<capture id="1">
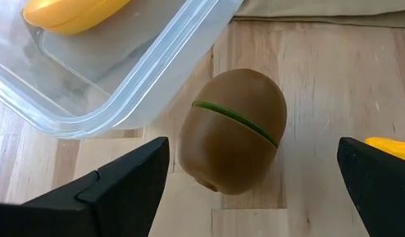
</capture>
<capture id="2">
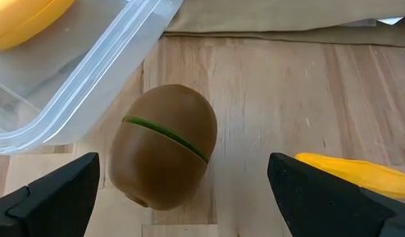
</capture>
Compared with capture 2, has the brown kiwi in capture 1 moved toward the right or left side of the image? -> right
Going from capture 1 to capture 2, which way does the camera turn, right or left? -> right
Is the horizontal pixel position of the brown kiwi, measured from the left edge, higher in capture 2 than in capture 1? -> no
